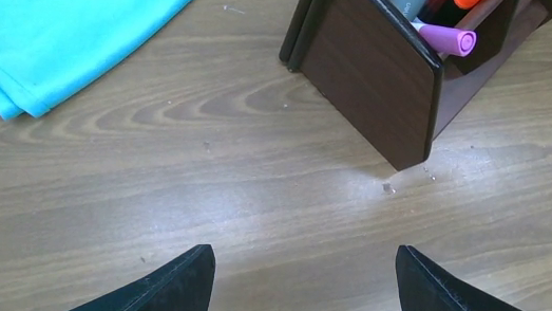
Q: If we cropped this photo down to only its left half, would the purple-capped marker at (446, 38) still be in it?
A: no
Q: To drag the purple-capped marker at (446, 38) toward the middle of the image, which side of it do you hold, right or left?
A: left
